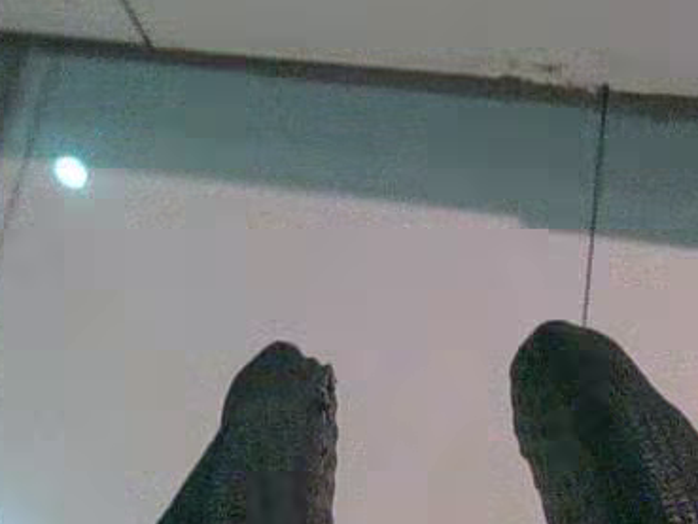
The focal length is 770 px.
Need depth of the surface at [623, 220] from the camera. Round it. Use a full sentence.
The depth of the surface at [623, 220] is 69 centimeters.
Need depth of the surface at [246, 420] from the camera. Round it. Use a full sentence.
The depth of the surface at [246, 420] is 8 centimeters.
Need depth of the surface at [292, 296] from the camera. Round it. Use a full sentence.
The depth of the surface at [292, 296] is 71 centimeters.
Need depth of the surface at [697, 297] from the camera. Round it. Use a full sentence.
The depth of the surface at [697, 297] is 66 centimeters.
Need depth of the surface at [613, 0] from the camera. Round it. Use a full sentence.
The depth of the surface at [613, 0] is 54 centimeters.
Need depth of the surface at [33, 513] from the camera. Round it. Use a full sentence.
The depth of the surface at [33, 513] is 67 centimeters.
